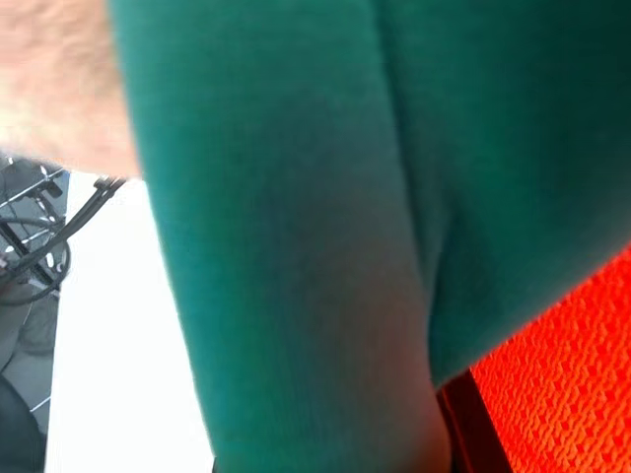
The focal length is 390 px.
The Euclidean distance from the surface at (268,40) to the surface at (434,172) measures 0.036 m.
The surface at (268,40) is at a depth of 0.062 m.
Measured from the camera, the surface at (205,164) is 0.065 m away.
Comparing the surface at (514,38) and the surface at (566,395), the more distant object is the surface at (566,395).
